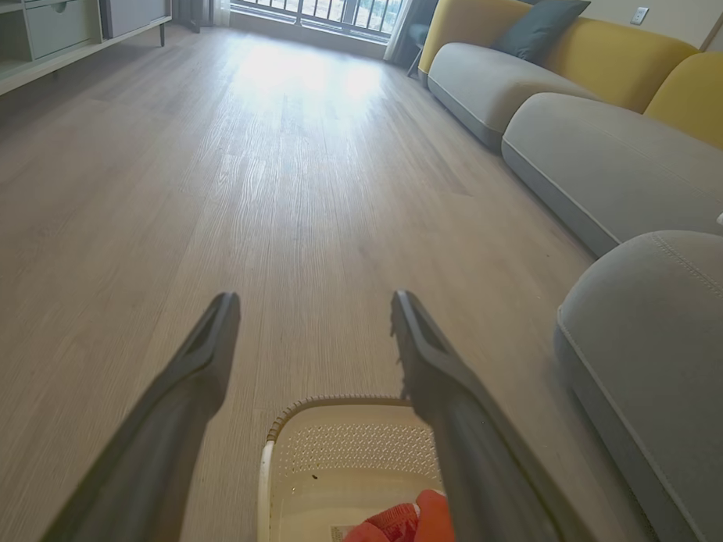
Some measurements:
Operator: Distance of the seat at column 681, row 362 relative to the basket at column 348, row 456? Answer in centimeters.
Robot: ~47.2 centimeters
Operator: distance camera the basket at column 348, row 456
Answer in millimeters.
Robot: ~528 millimeters
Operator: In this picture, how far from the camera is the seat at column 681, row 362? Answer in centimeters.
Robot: ~55.0 centimeters
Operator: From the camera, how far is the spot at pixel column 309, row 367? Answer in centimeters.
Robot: ~68.7 centimeters
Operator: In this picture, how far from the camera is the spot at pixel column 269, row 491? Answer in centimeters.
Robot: ~36.6 centimeters
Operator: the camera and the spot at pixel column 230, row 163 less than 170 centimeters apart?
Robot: yes
